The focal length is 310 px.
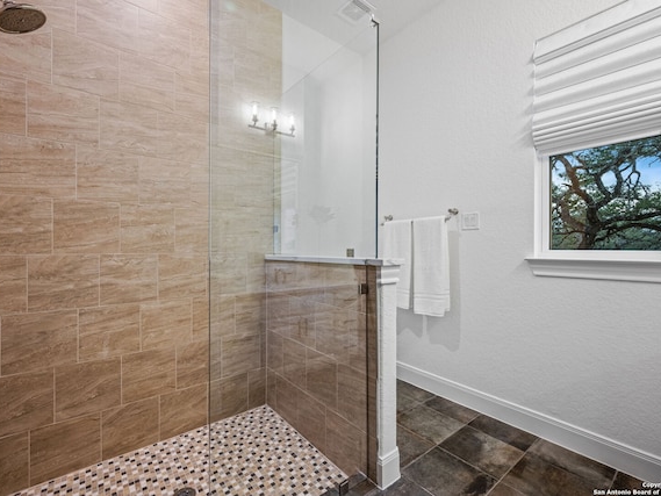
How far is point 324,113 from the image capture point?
1.59 m

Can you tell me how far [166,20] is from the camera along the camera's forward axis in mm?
1596

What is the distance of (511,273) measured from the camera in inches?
73.0

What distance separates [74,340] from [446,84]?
8.67ft

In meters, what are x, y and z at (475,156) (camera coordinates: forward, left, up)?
(2.01, -0.92, 0.59)

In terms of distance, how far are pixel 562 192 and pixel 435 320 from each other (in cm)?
110

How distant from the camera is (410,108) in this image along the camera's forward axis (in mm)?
2388

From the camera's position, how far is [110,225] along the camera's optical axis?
1453mm

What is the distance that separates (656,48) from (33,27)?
8.00 feet

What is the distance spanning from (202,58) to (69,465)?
2.15 meters

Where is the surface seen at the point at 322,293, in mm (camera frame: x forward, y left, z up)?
(1457, 42, -214)

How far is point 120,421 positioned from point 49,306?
653 mm

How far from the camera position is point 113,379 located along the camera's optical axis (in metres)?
1.46

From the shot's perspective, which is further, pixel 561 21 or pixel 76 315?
pixel 561 21

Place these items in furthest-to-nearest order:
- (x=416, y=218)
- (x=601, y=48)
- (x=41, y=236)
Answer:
(x=416, y=218) > (x=601, y=48) > (x=41, y=236)

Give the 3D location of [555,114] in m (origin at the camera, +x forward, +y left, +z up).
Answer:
(1.67, -1.19, 0.71)

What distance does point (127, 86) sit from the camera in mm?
1486

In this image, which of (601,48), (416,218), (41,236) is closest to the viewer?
(41,236)

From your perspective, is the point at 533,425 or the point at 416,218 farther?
the point at 416,218

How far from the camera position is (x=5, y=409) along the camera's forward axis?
4.05ft

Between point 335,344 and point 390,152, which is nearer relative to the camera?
point 335,344

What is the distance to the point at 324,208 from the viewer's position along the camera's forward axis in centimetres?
157

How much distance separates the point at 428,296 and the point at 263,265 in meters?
1.20
